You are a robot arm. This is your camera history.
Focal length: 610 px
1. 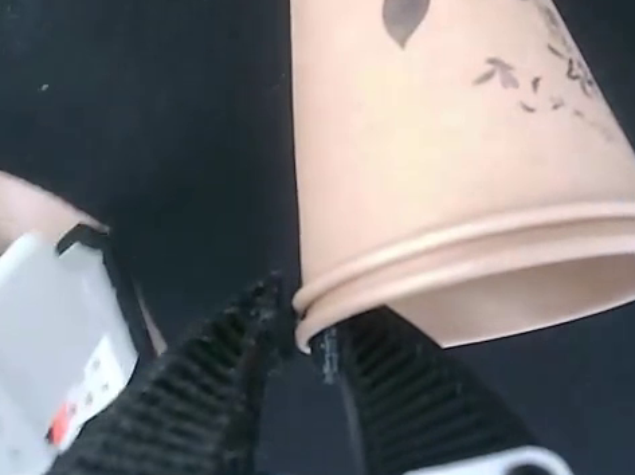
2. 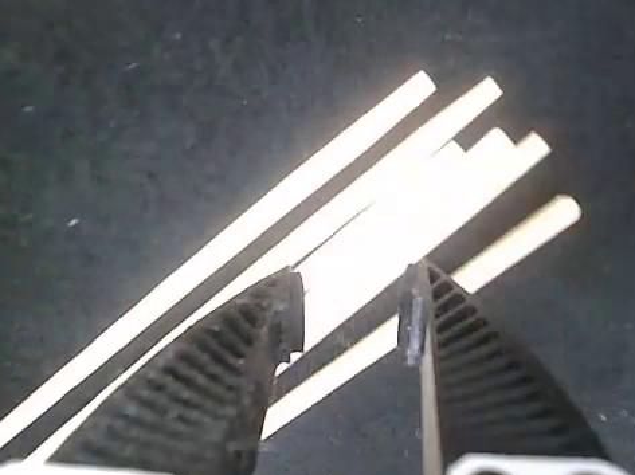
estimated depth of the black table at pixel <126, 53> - 12 cm
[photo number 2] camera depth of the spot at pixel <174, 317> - 15 cm
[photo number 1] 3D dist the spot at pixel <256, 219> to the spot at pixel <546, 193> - 12 cm
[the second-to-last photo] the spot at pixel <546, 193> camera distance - 9 cm
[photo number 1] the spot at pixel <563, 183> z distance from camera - 10 cm
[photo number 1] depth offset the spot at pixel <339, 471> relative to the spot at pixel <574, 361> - 4 cm
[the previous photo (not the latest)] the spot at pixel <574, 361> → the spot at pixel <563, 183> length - 15 cm
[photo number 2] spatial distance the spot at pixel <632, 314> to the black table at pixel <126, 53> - 13 cm
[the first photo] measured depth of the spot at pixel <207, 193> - 20 cm
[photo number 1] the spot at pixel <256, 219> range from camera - 20 cm
